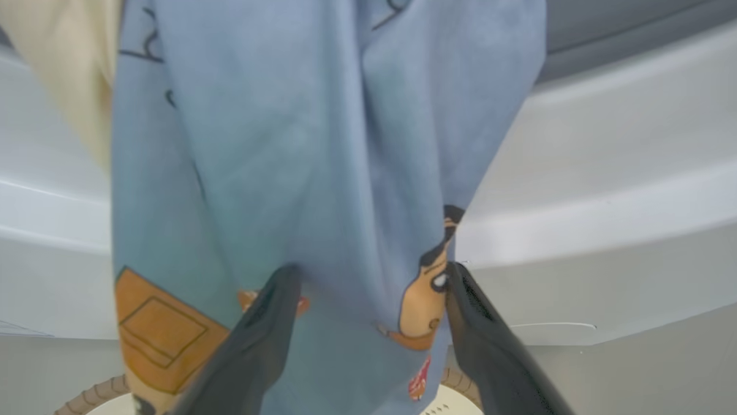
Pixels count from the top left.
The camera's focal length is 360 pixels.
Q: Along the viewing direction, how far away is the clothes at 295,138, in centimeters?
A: ~7.9 centimeters
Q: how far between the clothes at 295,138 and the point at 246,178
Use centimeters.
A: ~1.6 centimeters
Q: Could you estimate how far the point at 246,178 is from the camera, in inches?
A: ~3.3 inches
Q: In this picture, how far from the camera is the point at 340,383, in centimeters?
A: ~11.3 centimeters
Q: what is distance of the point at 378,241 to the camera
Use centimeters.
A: ~8.2 centimeters
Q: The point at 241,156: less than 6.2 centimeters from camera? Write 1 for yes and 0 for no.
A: 0
